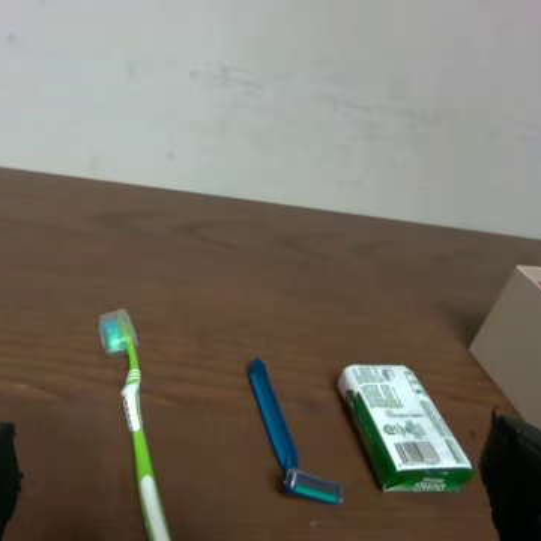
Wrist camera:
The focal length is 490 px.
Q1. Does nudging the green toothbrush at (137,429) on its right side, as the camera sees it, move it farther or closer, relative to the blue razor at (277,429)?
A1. farther

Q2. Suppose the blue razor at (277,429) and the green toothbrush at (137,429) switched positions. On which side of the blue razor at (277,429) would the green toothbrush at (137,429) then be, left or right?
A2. right

